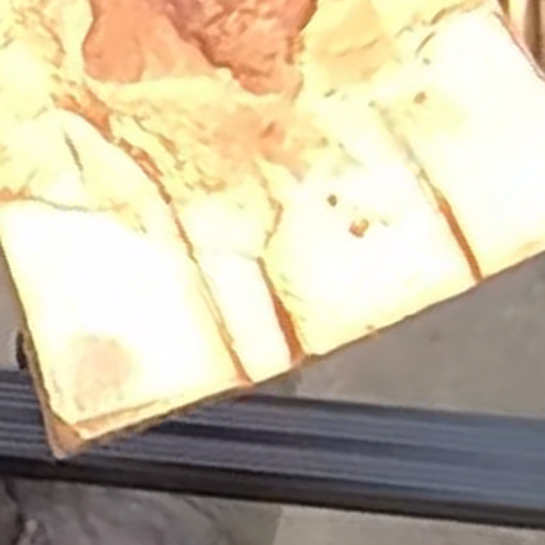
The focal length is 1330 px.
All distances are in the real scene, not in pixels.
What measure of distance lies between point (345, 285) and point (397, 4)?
6.3 centimetres

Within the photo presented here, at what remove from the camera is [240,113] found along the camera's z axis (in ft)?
0.87

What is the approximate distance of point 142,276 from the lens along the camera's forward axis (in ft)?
0.84

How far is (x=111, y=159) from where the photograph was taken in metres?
0.27

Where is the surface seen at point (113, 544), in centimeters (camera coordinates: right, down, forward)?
(-4.6, 7.8, 39.3)

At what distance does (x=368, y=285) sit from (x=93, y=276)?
52mm

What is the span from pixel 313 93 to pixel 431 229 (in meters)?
0.04

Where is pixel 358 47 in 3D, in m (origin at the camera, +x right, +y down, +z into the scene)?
(0.018, -0.046, 0.268)

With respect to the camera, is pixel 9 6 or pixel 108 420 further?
pixel 9 6

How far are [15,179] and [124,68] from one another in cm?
3.2

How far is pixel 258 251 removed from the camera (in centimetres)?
25.7

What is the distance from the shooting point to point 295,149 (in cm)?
26.3

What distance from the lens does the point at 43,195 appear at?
0.26 metres

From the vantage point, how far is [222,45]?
0.885 feet

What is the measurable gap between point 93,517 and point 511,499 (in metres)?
0.12

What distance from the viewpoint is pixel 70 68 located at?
271 millimetres

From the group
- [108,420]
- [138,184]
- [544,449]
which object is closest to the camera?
[108,420]

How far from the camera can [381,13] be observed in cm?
27.3

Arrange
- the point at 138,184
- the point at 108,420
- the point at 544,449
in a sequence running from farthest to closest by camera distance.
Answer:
the point at 544,449, the point at 138,184, the point at 108,420

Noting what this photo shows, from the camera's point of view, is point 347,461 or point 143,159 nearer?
point 143,159

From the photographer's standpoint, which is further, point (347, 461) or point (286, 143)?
point (347, 461)

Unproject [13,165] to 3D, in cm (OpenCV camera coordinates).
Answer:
(-5.2, -2.1, 26.5)

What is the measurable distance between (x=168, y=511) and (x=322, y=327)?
166 millimetres
